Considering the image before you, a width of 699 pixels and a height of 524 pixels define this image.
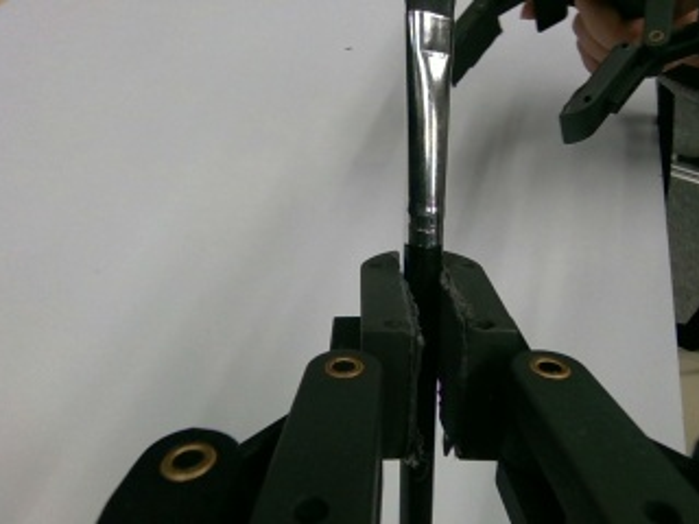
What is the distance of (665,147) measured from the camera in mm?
330

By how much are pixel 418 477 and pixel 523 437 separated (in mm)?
31

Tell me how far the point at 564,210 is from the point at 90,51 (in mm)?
351

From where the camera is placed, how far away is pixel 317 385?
6.8cm

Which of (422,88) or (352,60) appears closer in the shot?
(422,88)

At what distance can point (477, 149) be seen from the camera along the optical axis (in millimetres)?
320

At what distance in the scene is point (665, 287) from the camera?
0.265 meters

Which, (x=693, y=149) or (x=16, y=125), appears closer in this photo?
(x=16, y=125)

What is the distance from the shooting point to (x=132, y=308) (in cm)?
24.1

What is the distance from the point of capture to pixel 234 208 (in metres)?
0.280

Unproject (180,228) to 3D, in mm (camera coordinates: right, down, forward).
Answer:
(-94, -19, 270)

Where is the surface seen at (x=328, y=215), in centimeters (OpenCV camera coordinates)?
(-1.2, -2.8, 28.1)

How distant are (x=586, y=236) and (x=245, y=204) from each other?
207 millimetres

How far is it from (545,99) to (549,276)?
16.5cm

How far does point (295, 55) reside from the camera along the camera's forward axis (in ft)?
1.194

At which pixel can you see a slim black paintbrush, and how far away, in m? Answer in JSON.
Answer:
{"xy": [427, 132], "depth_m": 0.087}

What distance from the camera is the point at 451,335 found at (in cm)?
8.5

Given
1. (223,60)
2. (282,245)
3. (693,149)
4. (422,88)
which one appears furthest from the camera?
(693,149)
